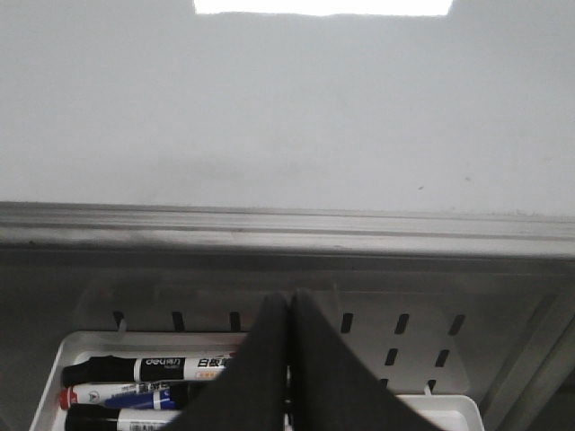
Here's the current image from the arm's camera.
Prompt: The distance from the gripper fingertips to the ledge at (288,224) is what in cm? Leave out the unit.
Response: 8.2

